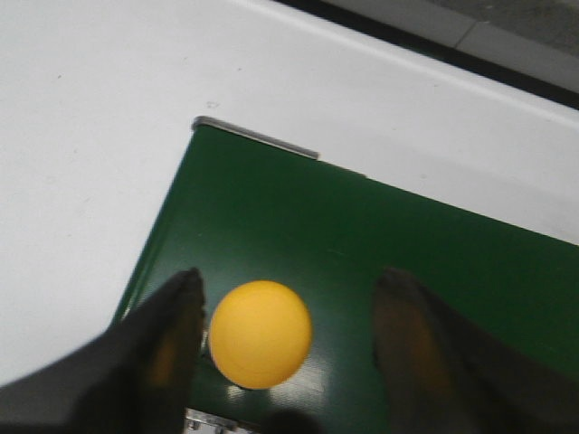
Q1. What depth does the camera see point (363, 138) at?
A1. 35.9 centimetres.

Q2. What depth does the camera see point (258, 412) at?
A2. 22.0 centimetres.

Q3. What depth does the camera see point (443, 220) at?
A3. 27.2 centimetres.

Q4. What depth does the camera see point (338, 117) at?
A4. 36.2 centimetres.

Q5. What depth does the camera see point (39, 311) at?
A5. 28.2 centimetres.

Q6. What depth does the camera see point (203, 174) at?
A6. 25.6 centimetres.

